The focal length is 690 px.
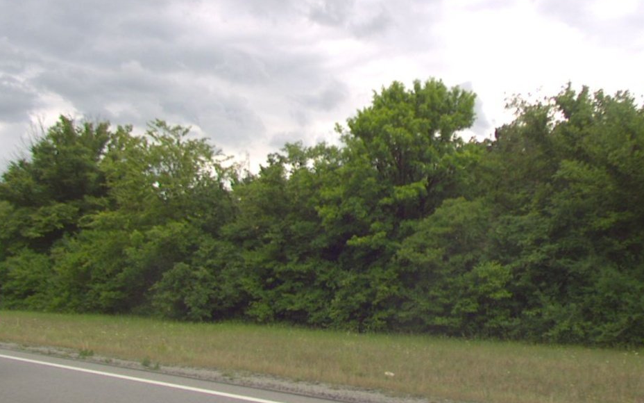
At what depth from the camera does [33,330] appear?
8.36 meters

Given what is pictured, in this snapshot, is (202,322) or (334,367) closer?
(334,367)

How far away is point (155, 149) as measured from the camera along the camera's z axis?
107ft

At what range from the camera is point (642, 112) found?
60.9 feet

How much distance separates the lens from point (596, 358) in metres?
15.5

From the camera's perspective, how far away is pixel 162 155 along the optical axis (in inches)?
1260

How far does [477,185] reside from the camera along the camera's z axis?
25.5 meters

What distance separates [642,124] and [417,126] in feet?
24.9

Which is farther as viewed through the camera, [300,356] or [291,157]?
[291,157]

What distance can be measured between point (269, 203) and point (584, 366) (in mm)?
15433

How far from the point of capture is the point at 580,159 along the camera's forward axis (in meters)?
22.3

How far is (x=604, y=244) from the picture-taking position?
19433 millimetres

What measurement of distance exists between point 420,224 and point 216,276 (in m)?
10.5

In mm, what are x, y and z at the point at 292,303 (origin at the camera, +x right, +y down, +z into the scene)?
(-1094, 3703, 25696)

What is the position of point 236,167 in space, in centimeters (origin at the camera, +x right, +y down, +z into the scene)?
(-409, -155, 3378)

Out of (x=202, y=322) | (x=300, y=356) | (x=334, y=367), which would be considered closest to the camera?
(x=334, y=367)

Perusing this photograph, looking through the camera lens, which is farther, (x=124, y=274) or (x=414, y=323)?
(x=124, y=274)

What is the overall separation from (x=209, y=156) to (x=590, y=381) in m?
23.4

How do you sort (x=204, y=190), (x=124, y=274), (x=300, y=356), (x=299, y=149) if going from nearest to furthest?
(x=300, y=356) < (x=299, y=149) < (x=204, y=190) < (x=124, y=274)

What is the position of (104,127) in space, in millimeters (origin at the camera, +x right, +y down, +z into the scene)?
(-13640, -4452, 44720)

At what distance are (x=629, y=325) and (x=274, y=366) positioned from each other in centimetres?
963

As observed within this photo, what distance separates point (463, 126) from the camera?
24259mm

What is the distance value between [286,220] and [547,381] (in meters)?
16.2
